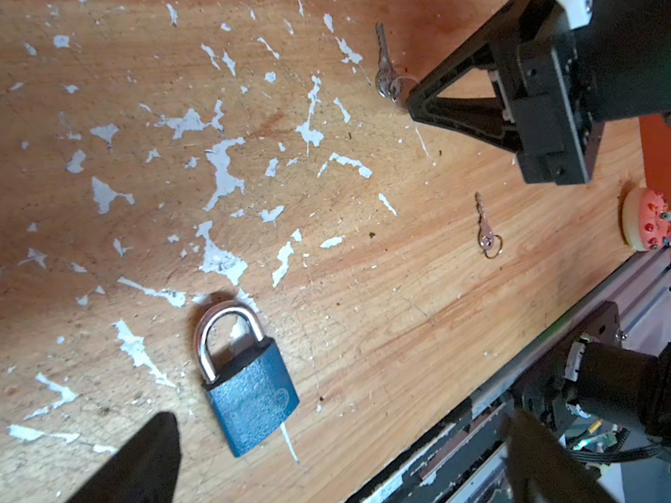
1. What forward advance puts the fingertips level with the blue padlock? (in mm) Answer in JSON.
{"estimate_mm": 68}
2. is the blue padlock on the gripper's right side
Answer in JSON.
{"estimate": false}
